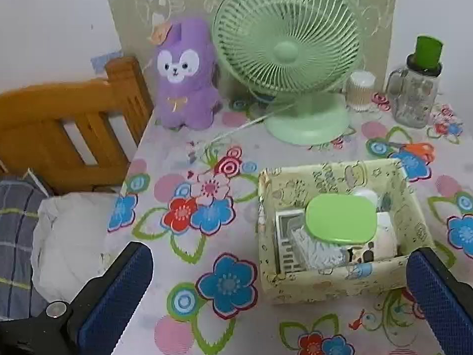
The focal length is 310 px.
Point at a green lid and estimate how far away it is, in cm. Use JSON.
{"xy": [344, 219], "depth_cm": 37.4}
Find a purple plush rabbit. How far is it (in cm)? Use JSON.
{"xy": [186, 100], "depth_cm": 57.5}
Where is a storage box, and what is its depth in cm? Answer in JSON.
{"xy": [286, 187], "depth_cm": 41.9}
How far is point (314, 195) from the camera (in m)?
0.432
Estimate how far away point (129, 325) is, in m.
0.339
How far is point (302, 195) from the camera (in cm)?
43.0
